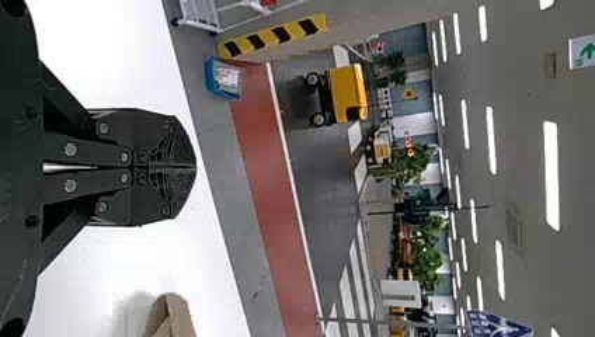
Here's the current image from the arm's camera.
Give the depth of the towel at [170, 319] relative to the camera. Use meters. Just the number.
0.421

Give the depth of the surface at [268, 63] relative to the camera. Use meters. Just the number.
3.040

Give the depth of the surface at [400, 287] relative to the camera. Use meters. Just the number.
7.015

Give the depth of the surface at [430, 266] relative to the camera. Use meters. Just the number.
9.972

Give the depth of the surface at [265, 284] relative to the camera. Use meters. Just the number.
2.437

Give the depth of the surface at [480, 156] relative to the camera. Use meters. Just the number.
6.650

